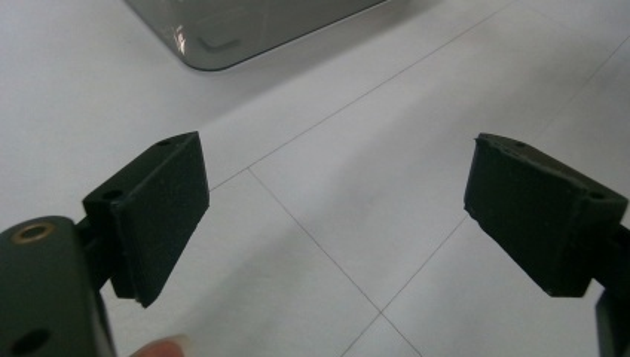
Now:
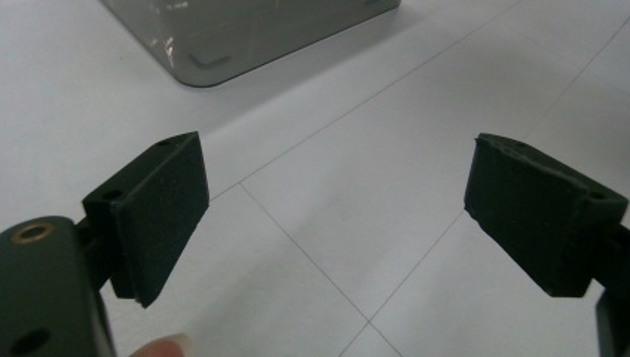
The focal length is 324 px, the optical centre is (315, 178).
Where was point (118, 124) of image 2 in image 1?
[125, 108]
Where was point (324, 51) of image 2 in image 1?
[336, 34]
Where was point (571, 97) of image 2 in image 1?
[598, 82]
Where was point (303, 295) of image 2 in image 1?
[313, 283]
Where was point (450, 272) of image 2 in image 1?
[467, 264]
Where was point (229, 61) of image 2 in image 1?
[238, 45]
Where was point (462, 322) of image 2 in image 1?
[479, 315]
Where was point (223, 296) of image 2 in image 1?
[230, 283]
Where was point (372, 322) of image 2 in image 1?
[384, 312]
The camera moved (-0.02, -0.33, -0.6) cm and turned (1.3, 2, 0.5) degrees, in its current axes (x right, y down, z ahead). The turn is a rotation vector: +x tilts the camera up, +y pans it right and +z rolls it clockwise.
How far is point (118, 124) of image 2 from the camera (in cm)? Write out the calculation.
Same point in image 1: (125, 108)
Lens distortion: small
Without the rotation = (125, 108) rotated by (-1.3, -2, -0.5) degrees = (110, 116)
Shift in x = 110 - 118 = -8 px, too small to triangulate
Depth by eye ~ 17.9 cm
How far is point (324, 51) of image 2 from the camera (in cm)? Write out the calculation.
Same point in image 1: (336, 34)
Lens distortion: small
Without the rotation = (336, 34) rotated by (-1.3, -2, -0.5) degrees = (323, 43)
Shift in y = 43 - 51 = -8 px, too small to triangulate
Depth by eye ~ 24.4 cm
